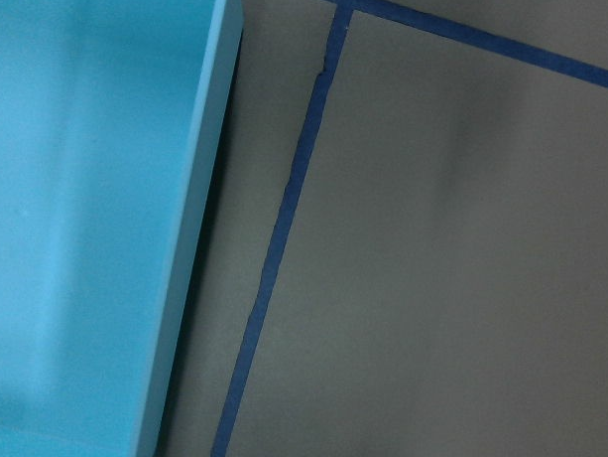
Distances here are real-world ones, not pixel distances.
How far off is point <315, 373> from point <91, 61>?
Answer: 0.247 m
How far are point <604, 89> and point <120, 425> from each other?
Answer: 0.389 m
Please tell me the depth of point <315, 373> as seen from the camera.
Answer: 0.315 m
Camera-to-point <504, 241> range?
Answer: 0.302 m
